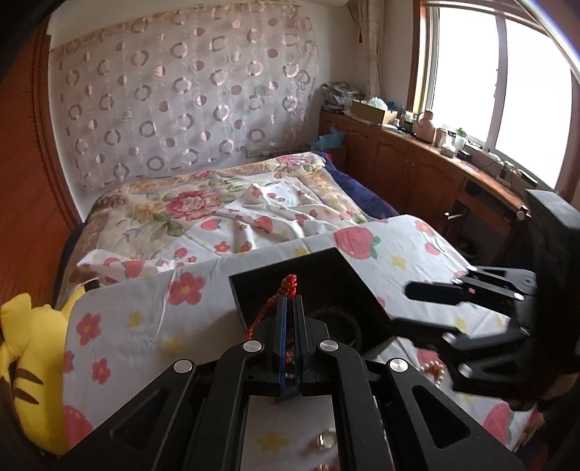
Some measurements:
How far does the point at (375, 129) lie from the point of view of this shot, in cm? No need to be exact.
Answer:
142
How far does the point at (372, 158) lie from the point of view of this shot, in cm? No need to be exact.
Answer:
155
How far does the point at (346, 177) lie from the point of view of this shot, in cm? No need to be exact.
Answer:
115
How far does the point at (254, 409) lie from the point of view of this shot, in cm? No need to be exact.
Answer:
17
